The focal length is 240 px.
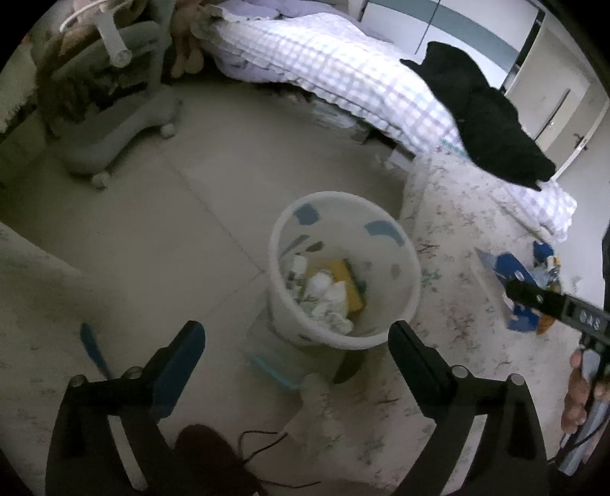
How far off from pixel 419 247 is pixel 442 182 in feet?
0.540

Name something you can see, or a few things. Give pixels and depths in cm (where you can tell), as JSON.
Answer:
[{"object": "light blue strip", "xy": [280, 378], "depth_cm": 33.0}, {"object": "white waste bin", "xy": [404, 305], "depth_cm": 24.3}, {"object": "thin blue strip", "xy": [93, 351]}, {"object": "grey wheeled chair", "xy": [111, 111]}, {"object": "floral sheet", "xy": [469, 214], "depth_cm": 31.9}, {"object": "thin dark cord", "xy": [258, 451]}]

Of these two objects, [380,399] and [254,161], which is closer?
[380,399]

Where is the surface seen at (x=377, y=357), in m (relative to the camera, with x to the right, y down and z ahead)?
(0.098, 0.123, 0.260)

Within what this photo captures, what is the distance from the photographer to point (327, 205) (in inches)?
11.35

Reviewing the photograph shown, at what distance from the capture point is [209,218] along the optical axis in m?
0.576

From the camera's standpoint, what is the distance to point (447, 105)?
0.386m

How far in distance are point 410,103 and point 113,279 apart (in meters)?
0.865

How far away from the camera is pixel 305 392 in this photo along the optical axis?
0.986ft

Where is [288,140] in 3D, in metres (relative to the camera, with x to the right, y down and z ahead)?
(-0.037, -0.428, 0.788)

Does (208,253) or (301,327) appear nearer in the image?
(301,327)

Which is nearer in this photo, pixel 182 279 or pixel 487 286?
pixel 487 286

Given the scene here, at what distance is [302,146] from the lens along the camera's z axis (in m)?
0.788

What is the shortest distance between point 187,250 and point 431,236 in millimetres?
512

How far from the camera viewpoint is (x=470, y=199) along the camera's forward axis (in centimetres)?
34.1

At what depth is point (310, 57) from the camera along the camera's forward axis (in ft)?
1.758

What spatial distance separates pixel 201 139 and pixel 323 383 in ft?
2.720

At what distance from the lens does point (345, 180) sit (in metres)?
0.748
